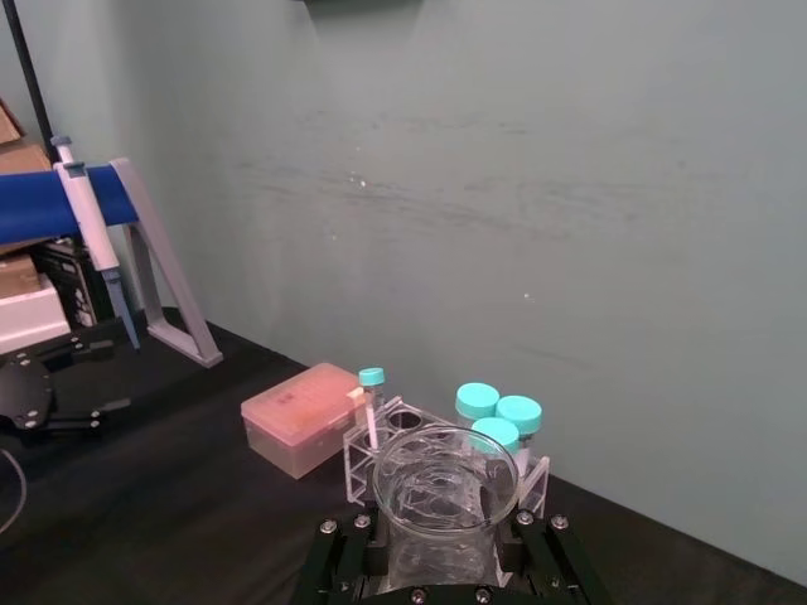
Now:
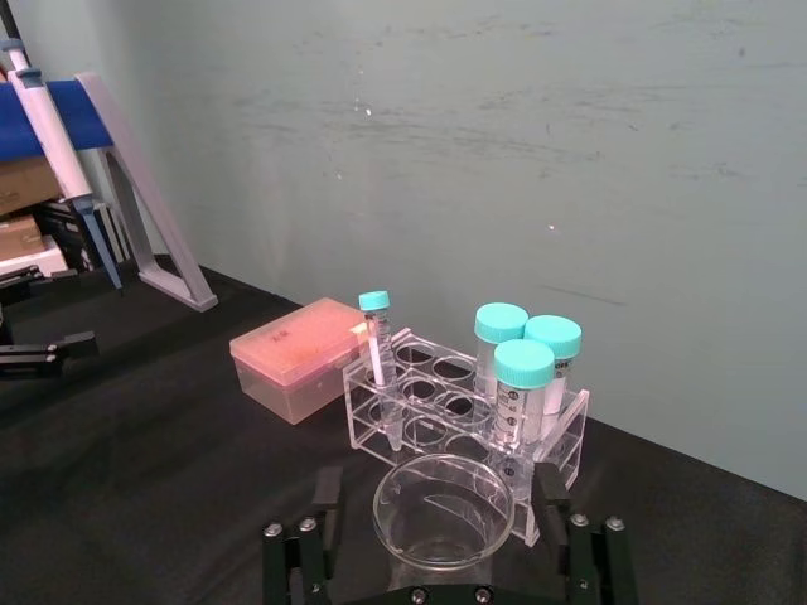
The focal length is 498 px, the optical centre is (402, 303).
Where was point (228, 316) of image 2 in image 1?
[232, 371]
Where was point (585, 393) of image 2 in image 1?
[546, 460]
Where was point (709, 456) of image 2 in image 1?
[668, 506]
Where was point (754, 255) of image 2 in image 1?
[699, 329]
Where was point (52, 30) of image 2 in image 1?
[65, 86]
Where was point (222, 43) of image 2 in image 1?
[230, 112]
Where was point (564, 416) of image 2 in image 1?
[529, 478]
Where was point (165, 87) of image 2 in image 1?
[172, 145]
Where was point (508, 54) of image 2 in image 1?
[489, 146]
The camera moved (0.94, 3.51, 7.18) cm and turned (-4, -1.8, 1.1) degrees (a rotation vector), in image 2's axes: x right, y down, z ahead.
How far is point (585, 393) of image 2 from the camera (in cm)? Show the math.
Match in image 1: (546, 460)
Lens distortion: small
Corrected for the turn = (546, 460) rotated by (4, 1.8, -1.1) degrees = (563, 421)
Parallax in y = 421 - 393 = 28 px
Pixels from centre = 421 - 303 = 118 px
Depth = (focal length · move down - pixels from centre · move ahead) / parallax = (498 · 3.51 - 118 · 7.18) / 28 = (1747.98 - 847.24) / 28 = 900.74 / 28 = 32.2 cm
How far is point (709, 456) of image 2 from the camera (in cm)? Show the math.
Match in image 1: (668, 506)
Lens distortion: small
Corrected for the turn = (668, 506) rotated by (4, 1.8, -1.1) degrees = (685, 464)
Parallax in x = 685 - 709 = -24 px
Pixels from centre = 685 - 402 = 283 px
Depth = (focal length · move right - pixels from centre · move ahead) / parallax = (498 · 0.94 - 283 · 7.18) / (-24) = (468.12 - 2031.94) / (-24) = -1563.82 / (-24) = 65.2 cm
